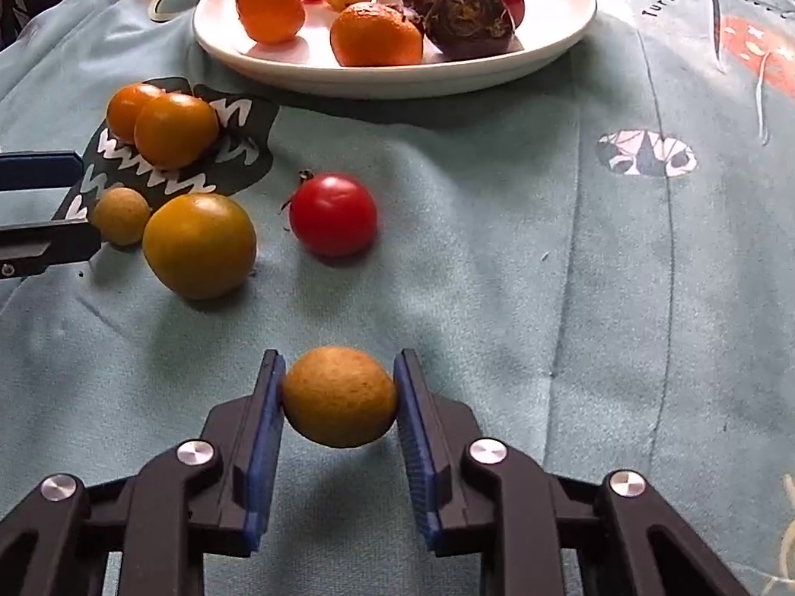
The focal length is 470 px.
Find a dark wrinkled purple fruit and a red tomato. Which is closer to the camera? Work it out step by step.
Dark wrinkled purple fruit: pixel (469, 22), depth ≈ 21.0 cm
Red tomato: pixel (334, 218), depth ≈ 15.7 cm
Comparison: 15.7 < 21.0
Answer: red tomato
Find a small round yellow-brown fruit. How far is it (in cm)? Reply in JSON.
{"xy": [338, 396], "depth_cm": 10.2}
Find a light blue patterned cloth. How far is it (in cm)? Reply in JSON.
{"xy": [676, 255], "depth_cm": 13.8}
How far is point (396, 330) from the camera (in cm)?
14.0
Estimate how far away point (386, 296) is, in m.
0.151
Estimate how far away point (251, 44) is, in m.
0.269
